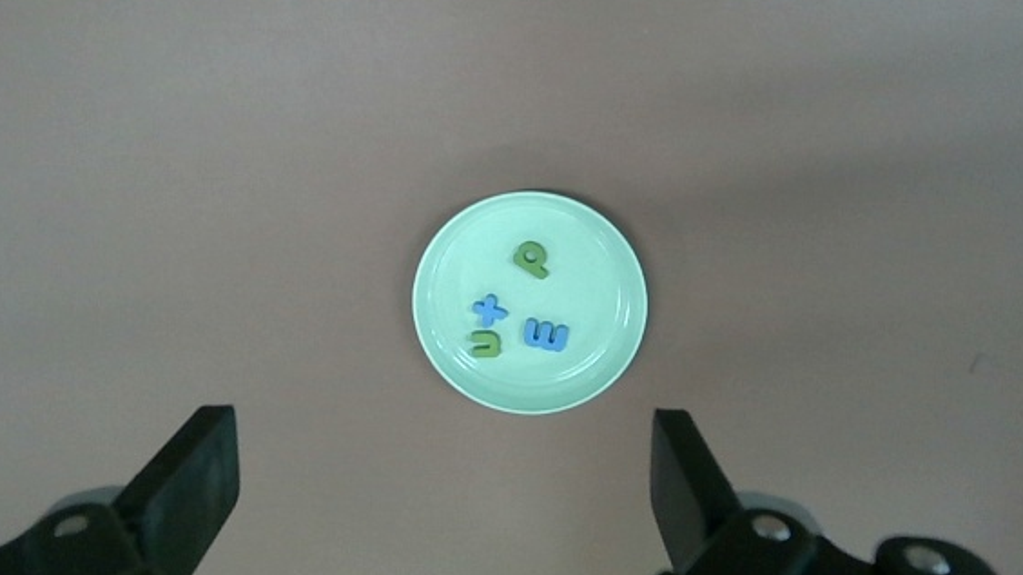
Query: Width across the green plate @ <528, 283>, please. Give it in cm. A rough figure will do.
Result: about 20 centimetres
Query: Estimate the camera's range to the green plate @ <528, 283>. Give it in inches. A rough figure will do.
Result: about 24 inches
